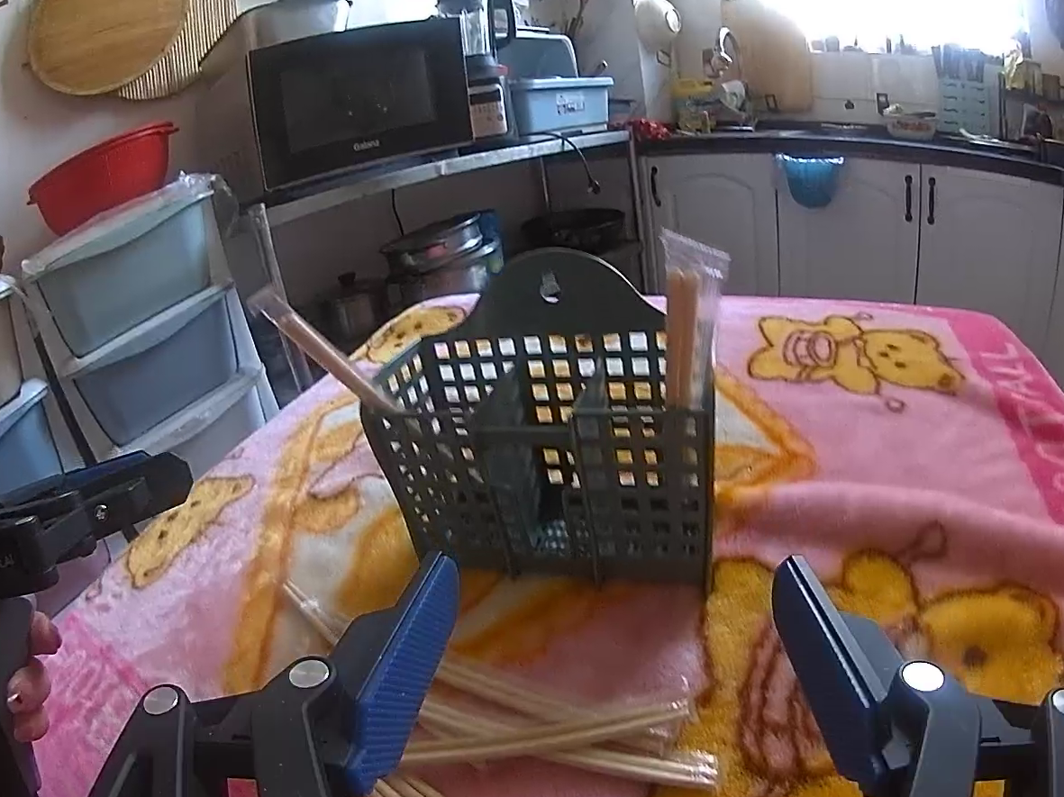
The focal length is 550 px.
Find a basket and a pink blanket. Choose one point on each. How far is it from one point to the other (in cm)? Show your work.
Basket: at (493, 407), depth ≈ 27.5 cm
Pink blanket: at (903, 448), depth ≈ 36.5 cm
Gap in the image plane ≈ 27.2 cm
Depth gap = 36.5 - 27.5 = 9.0 cm
Total distance = √(gap in the image plane² + depth gap²) = √(27.2² + 9.0²) = 28.7 cm
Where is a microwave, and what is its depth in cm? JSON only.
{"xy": [307, 111], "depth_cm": 70.1}
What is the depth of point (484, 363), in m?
0.322
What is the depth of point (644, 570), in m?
0.289
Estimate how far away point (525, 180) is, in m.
1.711
